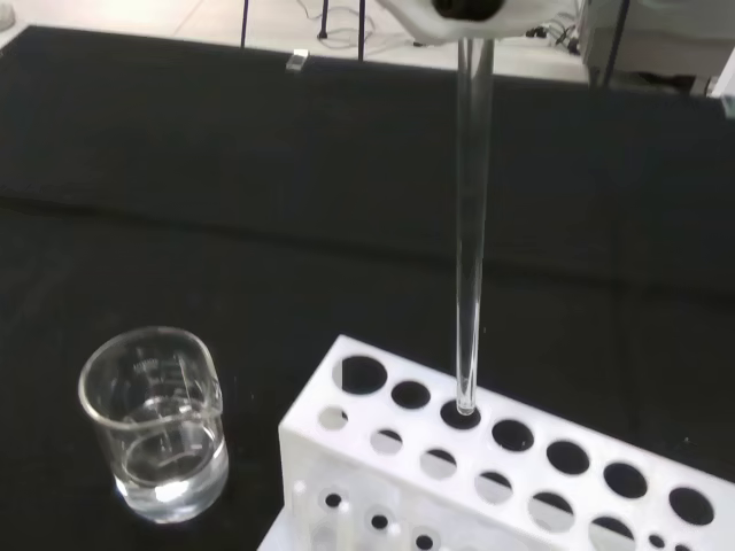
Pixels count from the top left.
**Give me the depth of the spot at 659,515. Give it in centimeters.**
32.4

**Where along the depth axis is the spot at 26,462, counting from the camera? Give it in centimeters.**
43.7

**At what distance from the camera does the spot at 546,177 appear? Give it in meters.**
0.677

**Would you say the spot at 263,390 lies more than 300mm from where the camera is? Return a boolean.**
True

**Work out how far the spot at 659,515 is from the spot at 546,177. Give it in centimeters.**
41.0

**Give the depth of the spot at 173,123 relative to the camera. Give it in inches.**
28.4

